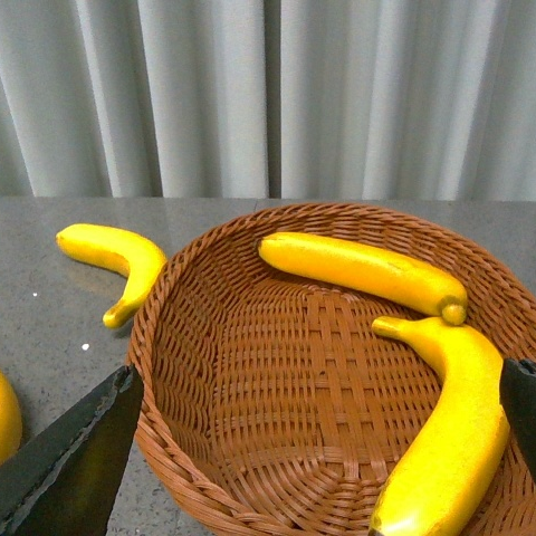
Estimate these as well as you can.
Along whichever side is longest, how long is the straighter banana at pixel x=360, y=268? No need to be exact. Don't use digits.
eighteen centimetres
How wide is the straighter banana at pixel x=360, y=268 where the fingers would close on it? No need to be exact. Don't use digits.
four centimetres
Where along the depth axis is the curved banana at pixel x=456, y=424, counting from the camera? No need to be exact. Don't use digits.
twenty-three centimetres
what is distance of the straighter banana at pixel x=360, y=268 to the camera
No need to be exact. Don't use digits.
thirty-eight centimetres
